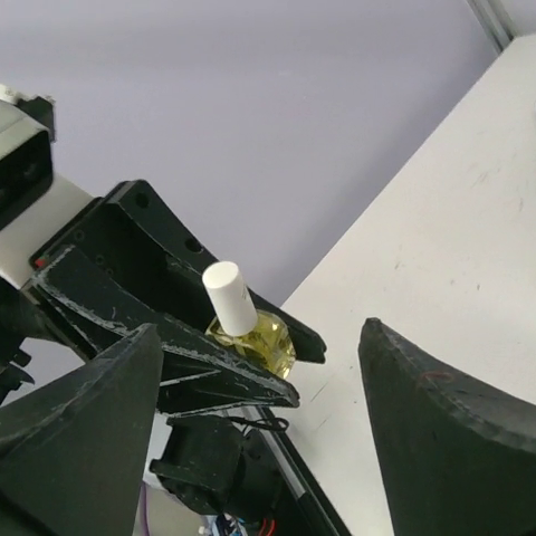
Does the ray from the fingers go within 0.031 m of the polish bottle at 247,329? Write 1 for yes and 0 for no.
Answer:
0
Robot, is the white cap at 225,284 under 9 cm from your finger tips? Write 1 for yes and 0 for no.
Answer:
1
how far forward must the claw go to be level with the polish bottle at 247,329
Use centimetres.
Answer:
2.9 cm
